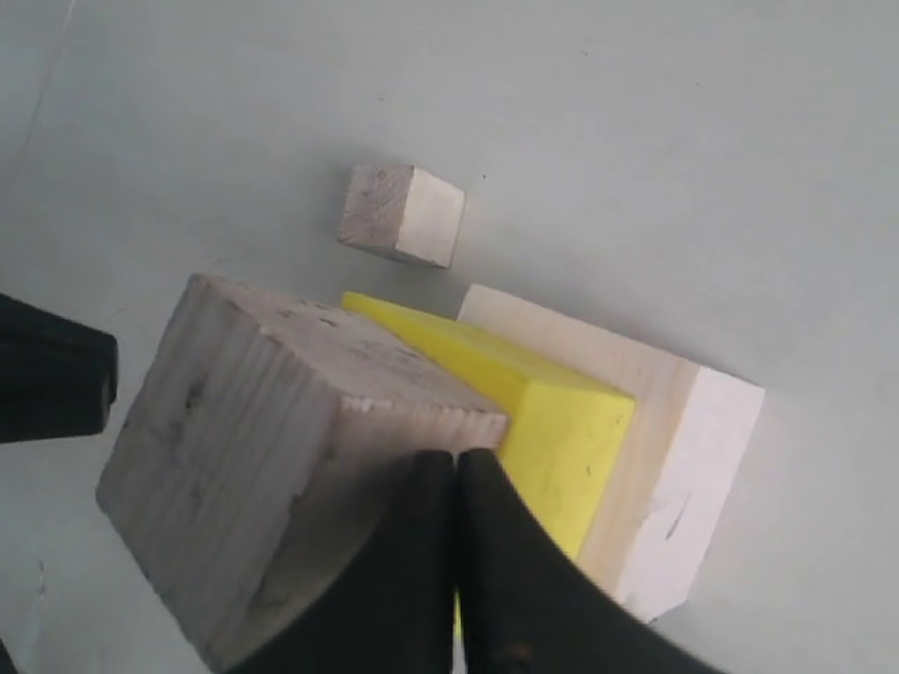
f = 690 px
Find the true width of the small wood cube at x=401, y=211.
Answer: about 2.1 inches
The large pale wood cube at x=278, y=414 is how far from the camera?
Answer: about 4.3 inches
What's the distance from my viewpoint to the small wood cube at x=401, y=211?
Answer: about 12.1 inches
